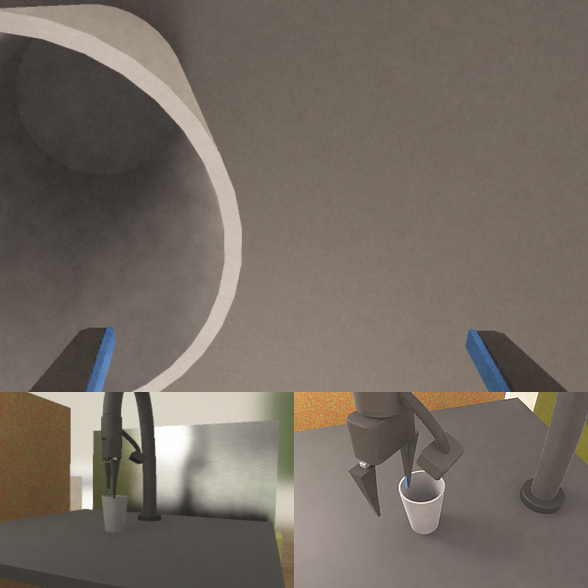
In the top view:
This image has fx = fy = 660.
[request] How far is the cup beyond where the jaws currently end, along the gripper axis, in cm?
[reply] approx. 6.2 centimeters
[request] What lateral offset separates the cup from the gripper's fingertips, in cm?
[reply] 7.1 centimeters left
